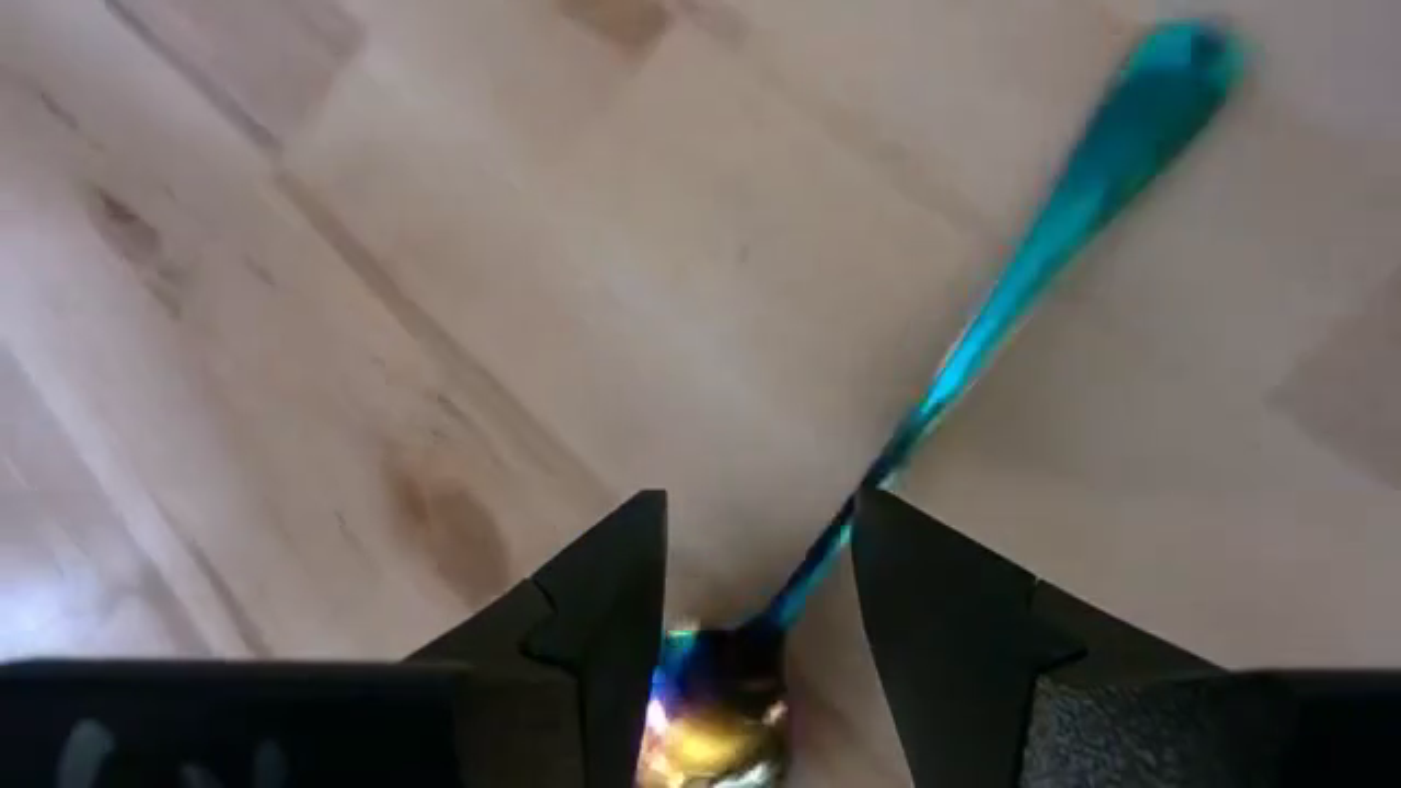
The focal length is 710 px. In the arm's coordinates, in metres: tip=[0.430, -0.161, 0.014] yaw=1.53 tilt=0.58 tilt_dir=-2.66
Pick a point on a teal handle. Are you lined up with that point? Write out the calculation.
Teal handle: at (1051, 219)
Going straight down, the gripper lands at: (790, 521)
Gap right in the image ~ 0.045 m
Gap up in the image ~ 0.048 m
Image right, in the arm's axes = (cos(yaw), sin(yaw)) = (cos(1.53), sin(1.53)) = (0.041, 0.999)
Image up, in the arm's axes = (-sin(yaw), cos(yaw)) = (-0.999, 0.041)
Move = gap right * image right + gap up * image up = 0.045 * (0.041, 0.999) + 0.048 * (-0.999, 0.041) = (-0.046, 0.047) m
Goal = tip + move = (0.430, -0.161) + (-0.046, 0.047) = (0.384, -0.114) m
Length of the move = sqrt((-0.046)**2 + 0.047**2) = 0.066 m
Lined up (within 0.02 m)? 0.066 >= 0.02, so no
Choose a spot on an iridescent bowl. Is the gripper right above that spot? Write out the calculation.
Iridescent bowl: at (712, 723)
Going straight down, the gripper lands at: (790, 521)
Gap right in the image ~ -0.013 m
Gap up in the image ~ -0.034 m
Image right, in the arm's axes = (cos(yaw), sin(yaw)) = (cos(1.53), sin(1.53)) = (0.041, 0.999)
Image up, in the arm's axes = (-sin(yaw), cos(yaw)) = (-0.999, 0.041)
Move = gap right * image right + gap up * image up = -0.013 * (0.041, 0.999) + (-0.034) * (-0.999, 0.041) = (0.033, -0.014) m
Goal = tip + move = (0.430, -0.161) + (0.033, -0.014) = (0.463, -0.175) m
Length of the move = sqrt(0.033**2 + (-0.014)**2) = 0.036 m
Lined up (within 0.02 m)? 0.036 >= 0.02, so no
